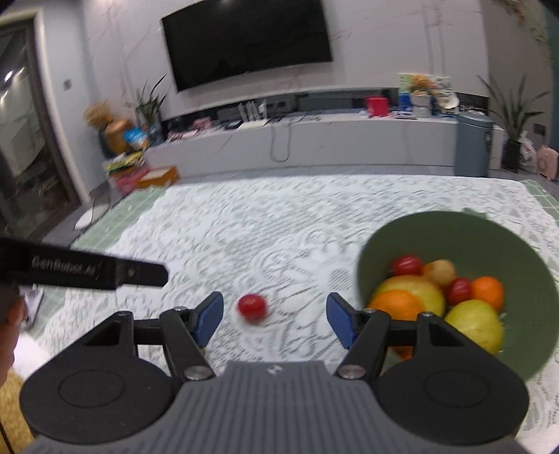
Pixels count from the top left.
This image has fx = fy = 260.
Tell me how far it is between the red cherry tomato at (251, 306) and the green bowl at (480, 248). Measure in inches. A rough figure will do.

10 in

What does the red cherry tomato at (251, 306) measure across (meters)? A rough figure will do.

0.03 m

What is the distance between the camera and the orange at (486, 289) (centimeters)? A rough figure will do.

19 cm

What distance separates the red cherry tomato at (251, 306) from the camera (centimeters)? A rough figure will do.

27 cm

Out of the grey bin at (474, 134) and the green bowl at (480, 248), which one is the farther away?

the grey bin

